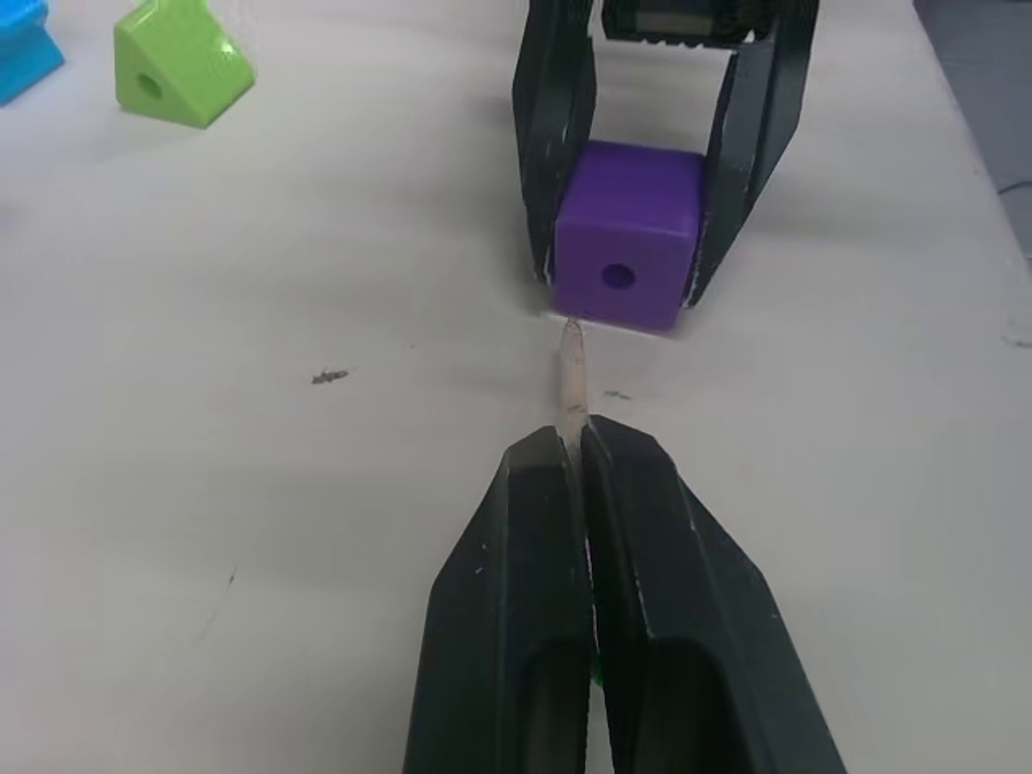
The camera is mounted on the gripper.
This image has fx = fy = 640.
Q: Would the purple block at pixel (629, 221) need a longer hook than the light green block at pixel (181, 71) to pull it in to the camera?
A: No.
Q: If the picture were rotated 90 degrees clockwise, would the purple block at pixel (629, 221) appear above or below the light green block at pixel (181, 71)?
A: Below.
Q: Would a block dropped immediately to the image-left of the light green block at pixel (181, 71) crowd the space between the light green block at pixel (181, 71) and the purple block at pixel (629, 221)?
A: No.
